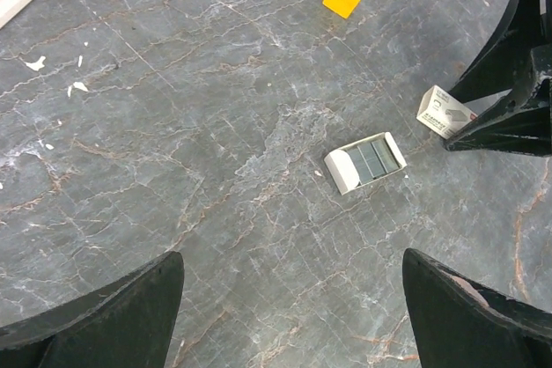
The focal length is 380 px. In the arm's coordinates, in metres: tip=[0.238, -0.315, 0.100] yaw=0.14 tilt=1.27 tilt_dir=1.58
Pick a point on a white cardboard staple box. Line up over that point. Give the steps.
White cardboard staple box: pixel (369, 158)
Spot straight below the gripper: (235, 293)
Offset right in the image: about 0.090 m
Offset up in the image: about 0.099 m
Image right, in the arm's axes = (cos(yaw), sin(yaw)) = (cos(0.14), sin(0.14)) = (0.990, 0.140)
Image up, in the arm's axes = (-sin(yaw), cos(yaw)) = (-0.140, 0.990)
Move = offset right * image right + offset up * image up = 0.090 * (0.990, 0.140) + 0.099 * (-0.140, 0.990) = (0.075, 0.111) m
New position = tip + move = (0.238, -0.315) + (0.075, 0.111) = (0.313, -0.204) m
Distance to move = sqrt(0.075^2 + 0.111^2) = 0.134 m
Already lined up (within 0.02 m)? 0.134 >= 0.02, so no
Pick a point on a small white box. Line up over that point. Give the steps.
Small white box: pixel (445, 114)
Spot straight below the gripper: (235, 293)
Offset right in the image: about 0.169 m
Offset up in the image: about 0.157 m
Image right, in the arm's axes = (cos(yaw), sin(yaw)) = (cos(0.14), sin(0.14)) = (0.990, 0.140)
Image up, in the arm's axes = (-sin(yaw), cos(yaw)) = (-0.140, 0.990)
Move = offset right * image right + offset up * image up = 0.169 * (0.990, 0.140) + 0.157 * (-0.140, 0.990) = (0.145, 0.179) m
New position = tip + move = (0.238, -0.315) + (0.145, 0.179) = (0.383, -0.136) m
Distance to move = sqrt(0.145^2 + 0.179^2) = 0.230 m
Already lined up (within 0.02 m)? 0.230 >= 0.02, so no
